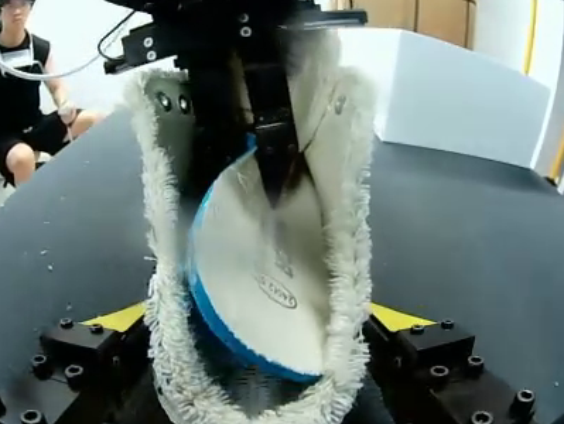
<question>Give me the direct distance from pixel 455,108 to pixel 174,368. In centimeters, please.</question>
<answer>39.9 centimeters</answer>
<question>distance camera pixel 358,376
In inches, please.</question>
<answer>2.8 inches</answer>
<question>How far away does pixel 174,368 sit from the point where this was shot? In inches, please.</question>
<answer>2.7 inches</answer>
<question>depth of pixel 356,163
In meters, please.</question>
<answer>0.097 meters</answer>
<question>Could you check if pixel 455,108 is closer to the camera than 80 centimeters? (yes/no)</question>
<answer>yes</answer>
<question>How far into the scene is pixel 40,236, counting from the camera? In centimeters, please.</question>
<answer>15.2 centimeters</answer>
